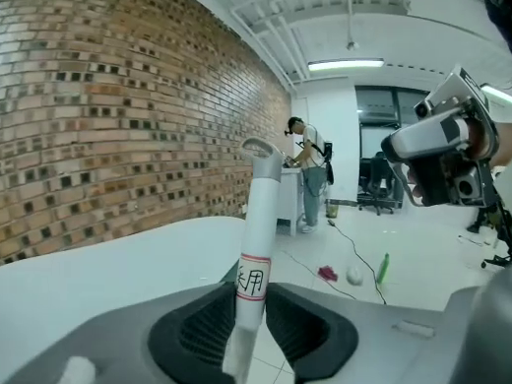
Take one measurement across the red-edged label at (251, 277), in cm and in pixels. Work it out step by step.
Real size: about 2.2 cm
Endpoints: (237, 276), (268, 280)
Size in pixels = sqrt((268 - 237)^2 + (280 - 276)^2) = 31 px
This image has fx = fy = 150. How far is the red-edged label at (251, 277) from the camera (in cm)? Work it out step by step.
Distance from the camera = focal length * real size / size in pixels = 150 * 2.2 / 31 = 10.6 cm
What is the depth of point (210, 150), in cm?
107.5
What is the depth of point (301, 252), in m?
1.374
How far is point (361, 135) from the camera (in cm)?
245.0
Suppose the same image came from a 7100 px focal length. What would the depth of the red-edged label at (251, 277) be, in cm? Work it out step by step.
Distance from the camera = focal length * real size / size in pixels = 7100 * 2.2 / 31 = 503.9 cm
